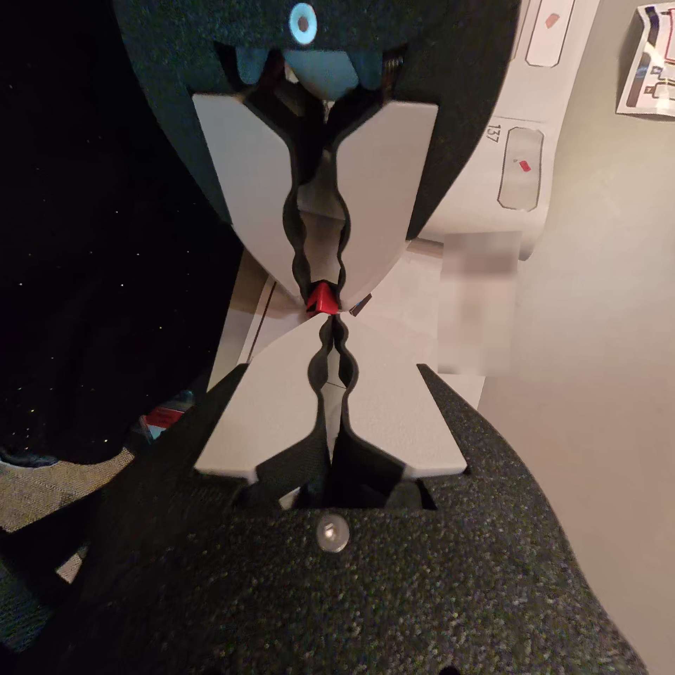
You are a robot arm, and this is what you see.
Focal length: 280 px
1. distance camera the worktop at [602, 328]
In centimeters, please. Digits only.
13.7
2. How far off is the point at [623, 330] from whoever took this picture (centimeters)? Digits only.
13.6
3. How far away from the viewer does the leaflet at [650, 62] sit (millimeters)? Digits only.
147
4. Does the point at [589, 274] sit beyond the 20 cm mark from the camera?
No.
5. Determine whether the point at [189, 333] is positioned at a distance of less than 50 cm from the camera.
Yes.
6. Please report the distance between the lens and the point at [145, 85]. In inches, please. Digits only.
3.0
